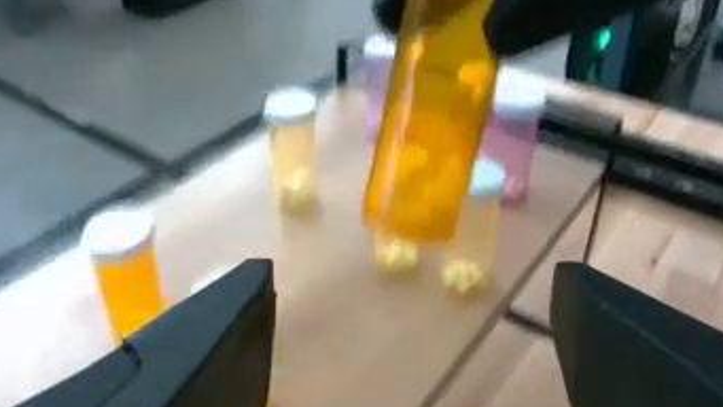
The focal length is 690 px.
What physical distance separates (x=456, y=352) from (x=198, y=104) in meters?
2.33

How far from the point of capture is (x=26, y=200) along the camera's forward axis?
2.02 meters

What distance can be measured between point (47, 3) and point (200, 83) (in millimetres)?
1264

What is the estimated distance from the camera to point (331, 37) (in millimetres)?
2964

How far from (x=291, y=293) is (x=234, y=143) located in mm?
2015

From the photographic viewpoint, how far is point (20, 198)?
2.04 m

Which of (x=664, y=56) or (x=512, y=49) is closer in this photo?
(x=512, y=49)

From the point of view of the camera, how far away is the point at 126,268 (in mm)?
261

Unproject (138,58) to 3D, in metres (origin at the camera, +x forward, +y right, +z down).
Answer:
(2.807, -0.918, -0.600)

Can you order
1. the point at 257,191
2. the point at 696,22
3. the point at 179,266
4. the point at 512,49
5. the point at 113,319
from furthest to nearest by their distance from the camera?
the point at 696,22, the point at 257,191, the point at 179,266, the point at 113,319, the point at 512,49

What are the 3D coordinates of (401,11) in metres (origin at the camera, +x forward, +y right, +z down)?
(0.129, 0.008, -0.036)

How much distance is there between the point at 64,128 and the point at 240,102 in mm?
612

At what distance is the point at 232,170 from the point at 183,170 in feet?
5.93

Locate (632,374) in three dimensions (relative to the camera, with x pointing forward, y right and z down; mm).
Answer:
(83, 33, 21)

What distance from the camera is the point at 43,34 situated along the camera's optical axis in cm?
300.8

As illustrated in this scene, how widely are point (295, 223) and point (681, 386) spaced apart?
298 millimetres

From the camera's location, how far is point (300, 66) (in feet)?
8.97

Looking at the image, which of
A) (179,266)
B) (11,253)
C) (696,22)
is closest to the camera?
(179,266)

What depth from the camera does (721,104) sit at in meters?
2.14

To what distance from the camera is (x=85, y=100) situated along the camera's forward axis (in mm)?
2522

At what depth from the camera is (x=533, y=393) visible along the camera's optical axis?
0.45 metres

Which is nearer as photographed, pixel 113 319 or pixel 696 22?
pixel 113 319

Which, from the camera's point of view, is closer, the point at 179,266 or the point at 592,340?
the point at 592,340
